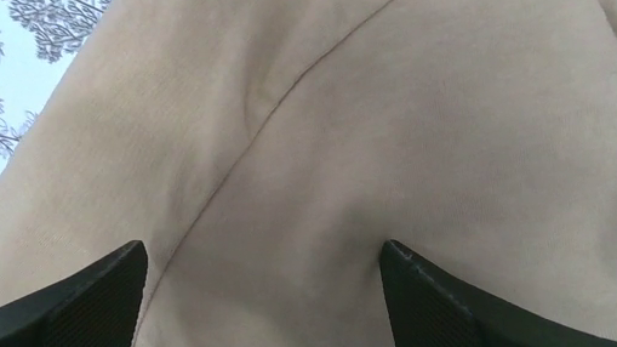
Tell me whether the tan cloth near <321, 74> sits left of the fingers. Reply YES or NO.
NO
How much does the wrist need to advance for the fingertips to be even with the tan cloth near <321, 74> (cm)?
3.9
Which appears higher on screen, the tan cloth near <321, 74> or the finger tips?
the tan cloth near <321, 74>
